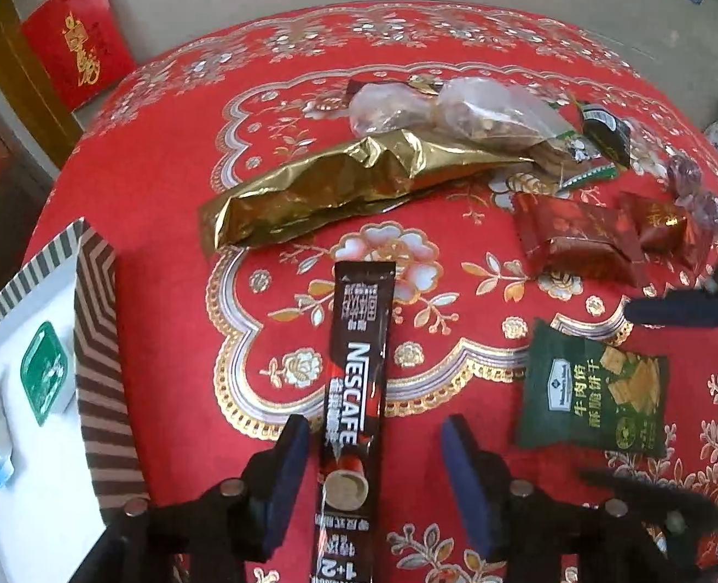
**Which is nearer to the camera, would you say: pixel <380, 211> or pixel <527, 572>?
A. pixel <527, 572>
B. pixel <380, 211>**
A

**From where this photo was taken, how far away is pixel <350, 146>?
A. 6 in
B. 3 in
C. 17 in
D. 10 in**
A

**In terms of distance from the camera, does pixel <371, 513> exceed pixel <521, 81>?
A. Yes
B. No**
B

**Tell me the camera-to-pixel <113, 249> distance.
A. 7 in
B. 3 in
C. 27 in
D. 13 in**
A

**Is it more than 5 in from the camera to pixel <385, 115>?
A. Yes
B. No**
A

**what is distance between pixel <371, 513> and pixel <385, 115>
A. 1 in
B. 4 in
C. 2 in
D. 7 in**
D

